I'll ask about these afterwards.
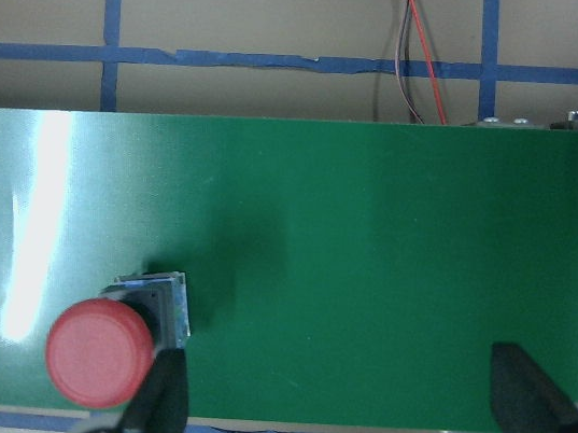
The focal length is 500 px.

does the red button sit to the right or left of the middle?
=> left
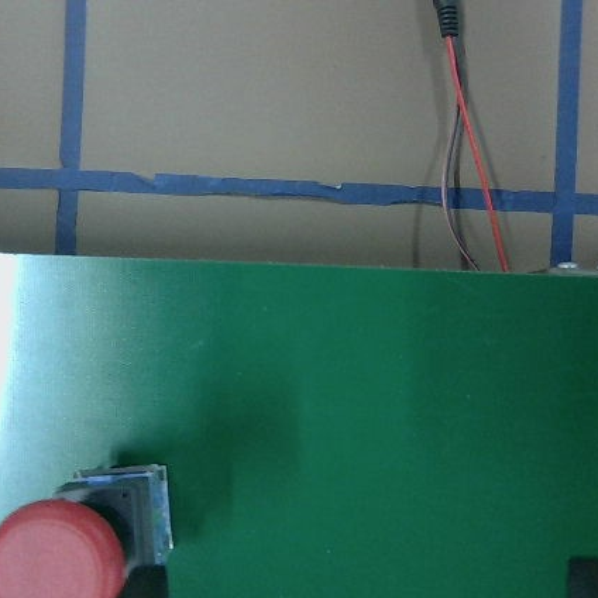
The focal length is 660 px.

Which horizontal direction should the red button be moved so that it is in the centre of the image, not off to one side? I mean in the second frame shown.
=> right
